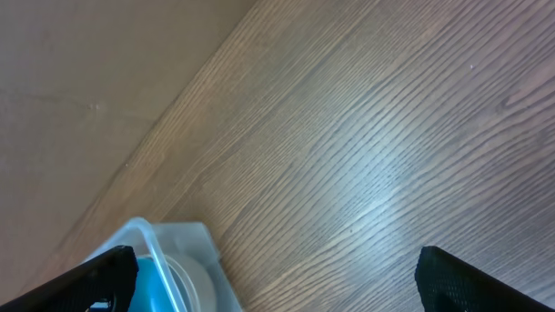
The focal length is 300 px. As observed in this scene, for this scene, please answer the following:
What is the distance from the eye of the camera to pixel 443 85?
1.202 ft

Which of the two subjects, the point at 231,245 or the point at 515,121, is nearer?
the point at 515,121

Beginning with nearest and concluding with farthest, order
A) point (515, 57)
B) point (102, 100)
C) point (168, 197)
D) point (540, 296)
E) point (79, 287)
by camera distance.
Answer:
1. point (79, 287)
2. point (540, 296)
3. point (515, 57)
4. point (102, 100)
5. point (168, 197)

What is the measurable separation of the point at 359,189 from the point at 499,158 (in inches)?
6.32

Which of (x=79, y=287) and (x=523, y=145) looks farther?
(x=523, y=145)

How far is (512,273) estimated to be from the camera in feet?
1.065

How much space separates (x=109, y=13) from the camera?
377 millimetres

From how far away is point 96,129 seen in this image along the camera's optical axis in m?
0.505

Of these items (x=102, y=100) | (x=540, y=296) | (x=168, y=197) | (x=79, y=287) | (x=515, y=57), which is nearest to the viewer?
(x=79, y=287)

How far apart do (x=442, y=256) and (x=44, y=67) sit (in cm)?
48.0

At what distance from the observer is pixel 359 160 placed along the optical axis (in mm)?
406

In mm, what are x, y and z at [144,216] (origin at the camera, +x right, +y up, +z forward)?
(-267, -120, 584)

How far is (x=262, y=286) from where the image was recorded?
1.504ft

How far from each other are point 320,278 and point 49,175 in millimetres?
500

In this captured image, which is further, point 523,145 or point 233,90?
point 233,90

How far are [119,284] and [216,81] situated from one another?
18.75 inches

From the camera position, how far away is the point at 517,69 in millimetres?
335

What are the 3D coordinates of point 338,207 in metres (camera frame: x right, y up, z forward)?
(0.085, -0.072, 0.414)

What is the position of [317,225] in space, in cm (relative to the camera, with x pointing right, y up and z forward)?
(5.7, -9.9, 42.6)

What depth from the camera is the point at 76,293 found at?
0.221ft

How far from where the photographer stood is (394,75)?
39.3 cm

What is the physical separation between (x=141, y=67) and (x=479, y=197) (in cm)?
50.6

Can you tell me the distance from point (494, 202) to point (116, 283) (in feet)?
1.269
